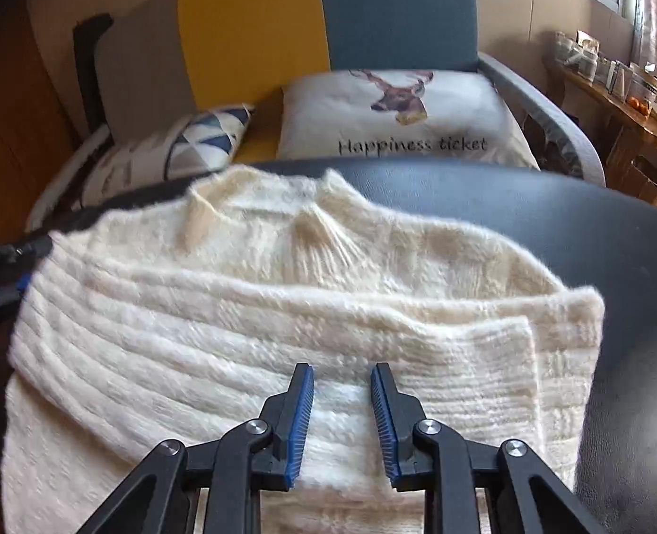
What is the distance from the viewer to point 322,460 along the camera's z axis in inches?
3.75

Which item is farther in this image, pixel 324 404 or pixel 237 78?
pixel 237 78

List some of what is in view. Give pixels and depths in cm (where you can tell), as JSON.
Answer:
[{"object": "sofa", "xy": [252, 24]}, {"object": "black padded seat", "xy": [632, 256]}, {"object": "cream knitted sweater", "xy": [272, 321], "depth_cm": 14.0}, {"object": "deer-print cushion", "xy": [395, 114], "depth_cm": 47.4}]

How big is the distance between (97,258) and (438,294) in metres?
0.259

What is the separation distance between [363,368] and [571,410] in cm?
10.7

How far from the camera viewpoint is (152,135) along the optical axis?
593 millimetres

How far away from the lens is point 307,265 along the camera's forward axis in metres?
0.167

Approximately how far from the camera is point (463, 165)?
9.54 inches

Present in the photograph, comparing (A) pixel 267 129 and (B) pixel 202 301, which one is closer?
(B) pixel 202 301

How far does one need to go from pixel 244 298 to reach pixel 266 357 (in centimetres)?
3.5

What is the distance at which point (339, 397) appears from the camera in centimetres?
11.6

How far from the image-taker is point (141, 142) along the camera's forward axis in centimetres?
58.8

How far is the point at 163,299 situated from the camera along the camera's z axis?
16.1 cm

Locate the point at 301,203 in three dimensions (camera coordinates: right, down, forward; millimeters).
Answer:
(-20, -46, 204)

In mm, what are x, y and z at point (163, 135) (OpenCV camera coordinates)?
(-397, -324, 571)

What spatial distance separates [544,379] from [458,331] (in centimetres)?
5.2

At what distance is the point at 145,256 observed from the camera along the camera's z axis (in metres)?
0.195

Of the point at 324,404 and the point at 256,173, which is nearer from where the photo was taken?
the point at 324,404
